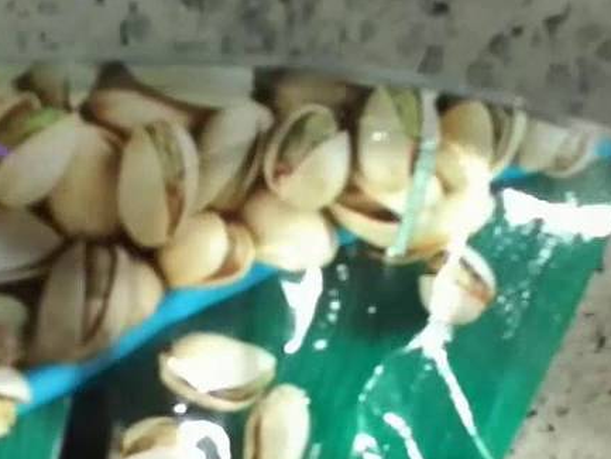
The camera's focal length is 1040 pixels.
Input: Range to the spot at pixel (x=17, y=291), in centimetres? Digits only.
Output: 14.0
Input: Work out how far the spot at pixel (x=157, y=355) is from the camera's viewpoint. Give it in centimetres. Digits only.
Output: 14.8
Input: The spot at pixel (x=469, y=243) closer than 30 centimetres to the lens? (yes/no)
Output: Yes.
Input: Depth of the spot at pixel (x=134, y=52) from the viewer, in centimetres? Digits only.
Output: 16.9
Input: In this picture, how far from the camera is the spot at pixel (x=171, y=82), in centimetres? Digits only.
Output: 14.2
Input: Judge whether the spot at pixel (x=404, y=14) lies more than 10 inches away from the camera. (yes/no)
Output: No.
